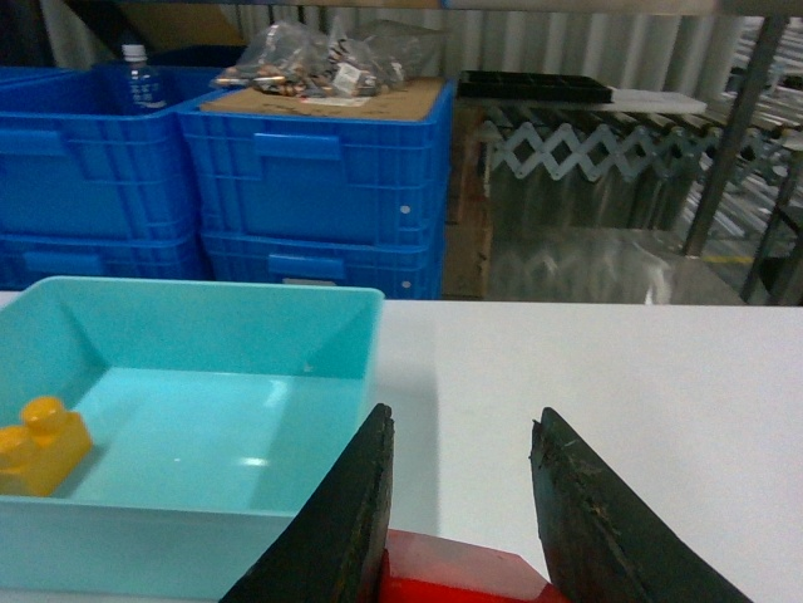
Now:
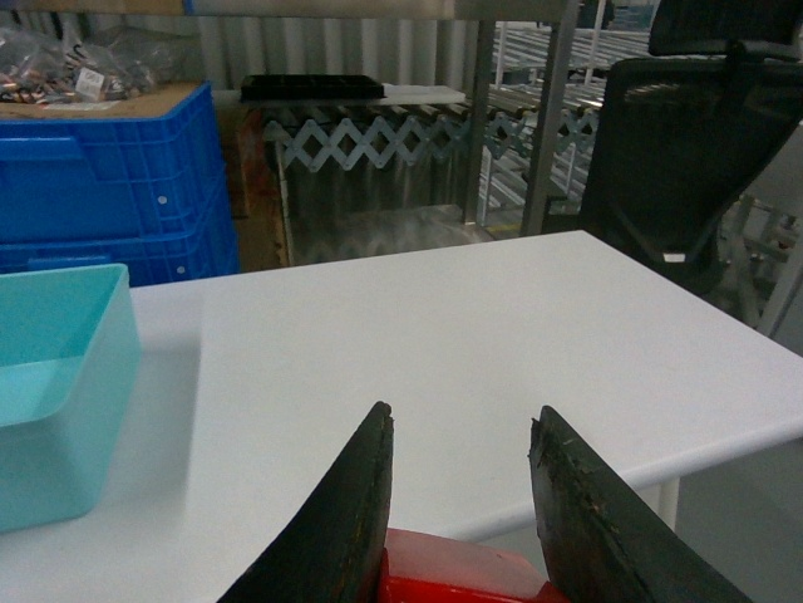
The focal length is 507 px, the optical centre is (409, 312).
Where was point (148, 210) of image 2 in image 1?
[389, 218]
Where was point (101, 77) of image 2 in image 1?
[357, 72]
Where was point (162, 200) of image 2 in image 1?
[405, 209]
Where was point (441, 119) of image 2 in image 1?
[675, 133]
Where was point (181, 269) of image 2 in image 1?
[406, 283]
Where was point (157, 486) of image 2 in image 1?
hidden
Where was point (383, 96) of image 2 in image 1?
[609, 101]
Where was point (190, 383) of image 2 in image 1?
[429, 439]
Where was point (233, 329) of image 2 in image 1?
[471, 374]
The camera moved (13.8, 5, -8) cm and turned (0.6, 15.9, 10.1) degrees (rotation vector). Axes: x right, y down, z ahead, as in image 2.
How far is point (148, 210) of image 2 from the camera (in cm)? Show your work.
In image 1: (389, 218)
Lens distortion: small
Without the rotation = (389, 218) rotated by (-0.6, -15.9, -10.1) degrees = (227, 236)
Parallax in x = 227 - 148 = 79 px
Pixels from centre = 227 - 409 = -182 px
Depth = (focal length * move right - pixels from centre * move ahead) / parallax = (507 * 13.8 - (-182) * (-8)) / 79 = (6996.6 - 1456) / 79 = 5540.6 / 79 = 70.1 cm
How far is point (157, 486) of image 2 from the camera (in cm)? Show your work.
In image 1: hidden, so can't triangulate
Depth: about 40.2 cm
